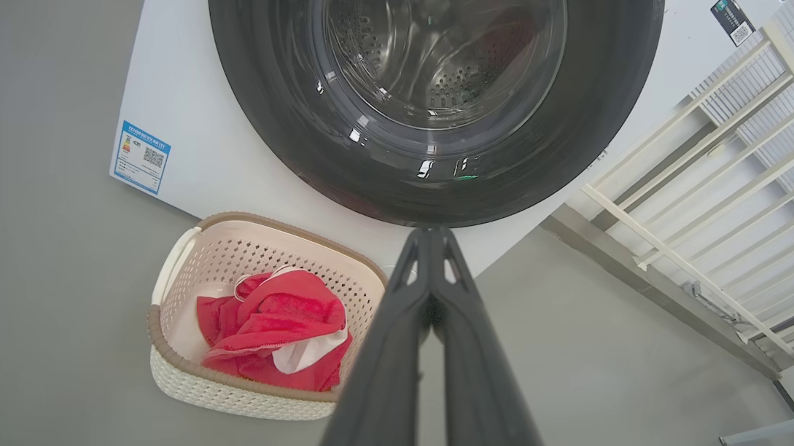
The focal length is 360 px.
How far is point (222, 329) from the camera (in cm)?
44.8
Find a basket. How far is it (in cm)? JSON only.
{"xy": [240, 244], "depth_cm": 49.4}
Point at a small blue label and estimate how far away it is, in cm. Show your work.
Location: (143, 151)
Edges: (117, 151), (166, 164)
Apparent size = sqrt((166 - 117)**2 + (164 - 151)**2) = 51 px
Actual size ~ 7.3 cm
Distance = focal length * actual size / apparent size = 360 * 7.3 / 51 = 51.5 cm
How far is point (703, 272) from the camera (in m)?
1.803
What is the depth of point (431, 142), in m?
0.503
